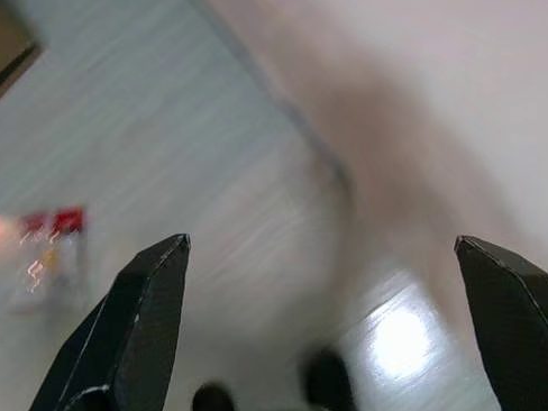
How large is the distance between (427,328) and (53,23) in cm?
87.3

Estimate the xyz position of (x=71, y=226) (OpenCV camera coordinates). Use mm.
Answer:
(-357, 36, 810)

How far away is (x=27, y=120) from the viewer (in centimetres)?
87.5

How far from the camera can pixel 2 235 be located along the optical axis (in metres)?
0.844

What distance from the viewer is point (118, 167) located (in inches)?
32.29

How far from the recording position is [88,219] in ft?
2.644

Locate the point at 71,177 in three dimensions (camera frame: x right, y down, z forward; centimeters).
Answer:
(-36.9, -5.0, 83.4)

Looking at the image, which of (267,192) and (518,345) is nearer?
(518,345)

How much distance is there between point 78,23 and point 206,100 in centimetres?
31.6

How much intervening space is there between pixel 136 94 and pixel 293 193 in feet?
1.180

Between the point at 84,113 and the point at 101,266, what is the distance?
290mm

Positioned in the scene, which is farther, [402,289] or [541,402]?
[402,289]

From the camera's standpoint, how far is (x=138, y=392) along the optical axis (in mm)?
76

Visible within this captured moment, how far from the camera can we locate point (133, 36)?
2.783 feet

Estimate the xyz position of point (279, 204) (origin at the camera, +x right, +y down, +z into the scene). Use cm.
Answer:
(0.8, -0.1, 71.4)

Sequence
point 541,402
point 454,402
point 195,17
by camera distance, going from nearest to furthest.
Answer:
point 541,402, point 454,402, point 195,17

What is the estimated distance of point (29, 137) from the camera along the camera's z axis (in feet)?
2.848

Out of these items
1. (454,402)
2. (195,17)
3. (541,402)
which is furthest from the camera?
(195,17)

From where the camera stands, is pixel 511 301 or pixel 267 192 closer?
pixel 511 301

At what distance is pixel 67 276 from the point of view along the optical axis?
79.1 cm

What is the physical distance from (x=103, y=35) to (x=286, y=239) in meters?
0.534

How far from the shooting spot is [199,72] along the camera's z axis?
81.5 cm

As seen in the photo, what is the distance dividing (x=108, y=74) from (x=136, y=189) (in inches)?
9.13
